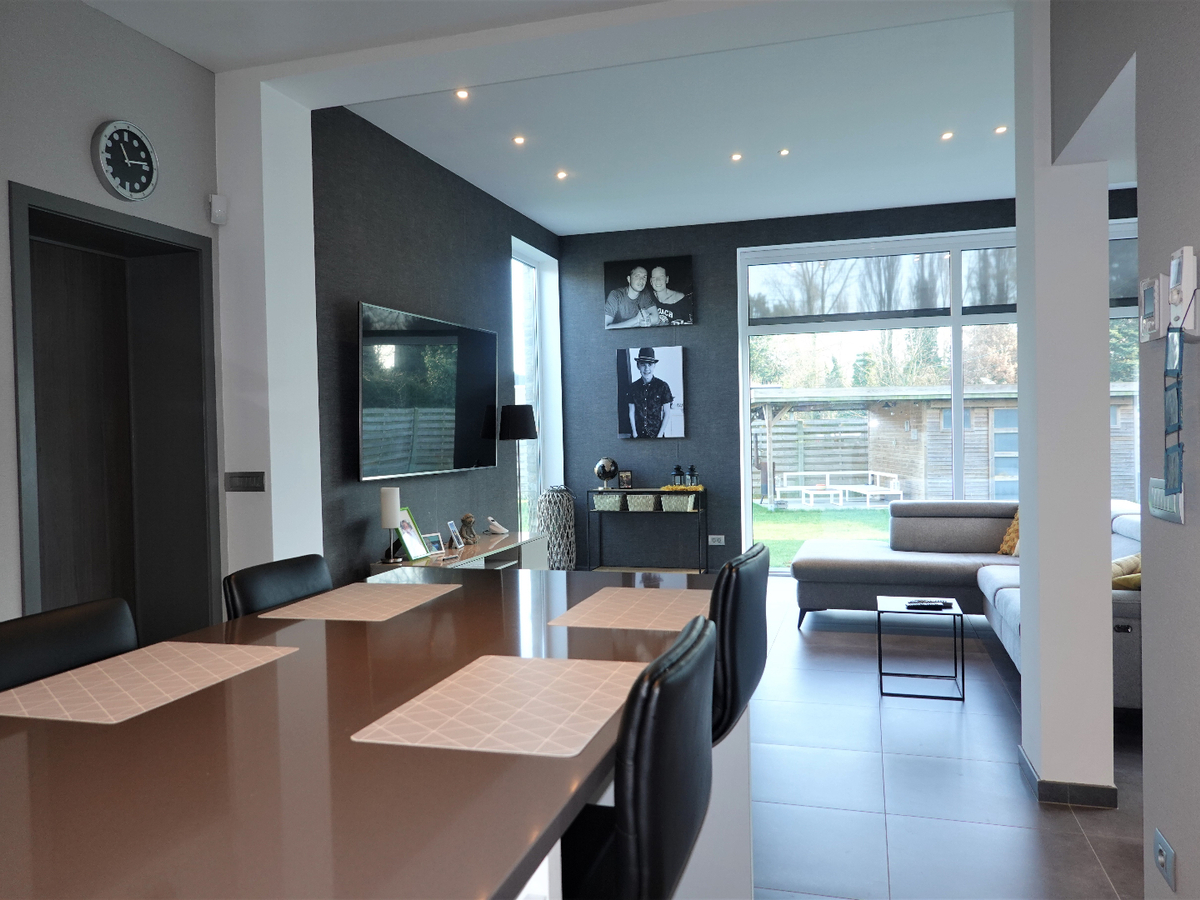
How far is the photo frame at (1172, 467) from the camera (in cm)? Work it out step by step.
Endpoints: (1174, 443), (1173, 494)
Real span ~ 10.6 cm
Span in pixels = sqrt((1174 - 1173)**2 + (494 - 443)**2) = 51 px
Focal length ~ 900 px
Depth = focal length * real span / span in pixels = 900 * 10.6 / 51 = 187.1 cm
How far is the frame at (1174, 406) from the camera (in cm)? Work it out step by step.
Endpoints: (1172, 377), (1174, 432)
Real span ~ 10.9 cm
Span in pixels = sqrt((1174 - 1172)**2 + (432 - 377)**2) = 55 px
Depth = focal length * real span / span in pixels = 900 * 10.9 / 55 = 178.4 cm
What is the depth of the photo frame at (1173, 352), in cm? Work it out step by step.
Endpoints: (1176, 327), (1172, 376)
Real span ~ 10.1 cm
Span in pixels = sqrt((1176 - 1172)**2 + (376 - 327)**2) = 49 px
Depth = focal length * real span / span in pixels = 900 * 10.1 / 49 = 185.5 cm
